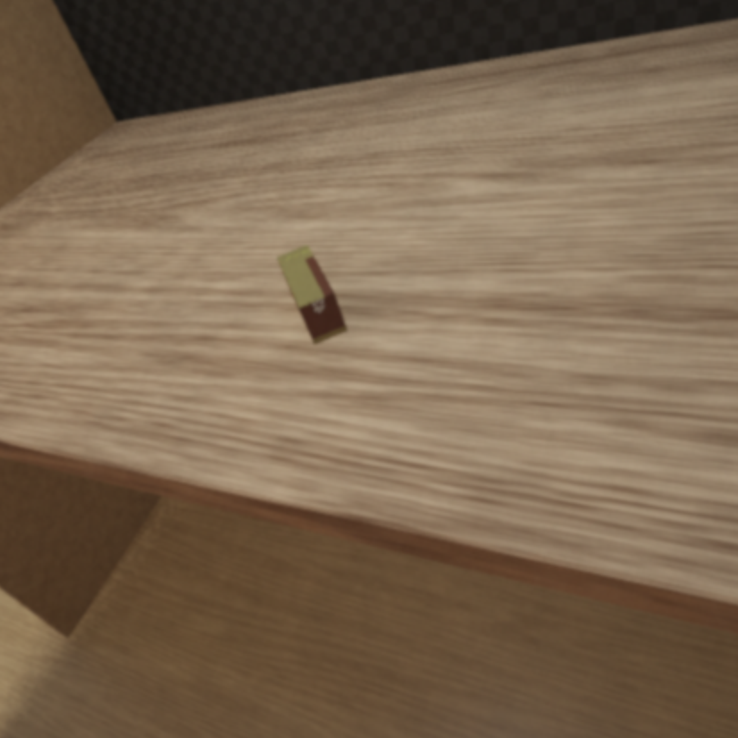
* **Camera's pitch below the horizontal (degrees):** 42
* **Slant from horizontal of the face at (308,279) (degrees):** 0
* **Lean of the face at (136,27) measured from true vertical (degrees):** 0
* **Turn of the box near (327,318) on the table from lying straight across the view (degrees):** 71
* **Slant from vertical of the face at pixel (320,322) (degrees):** 0
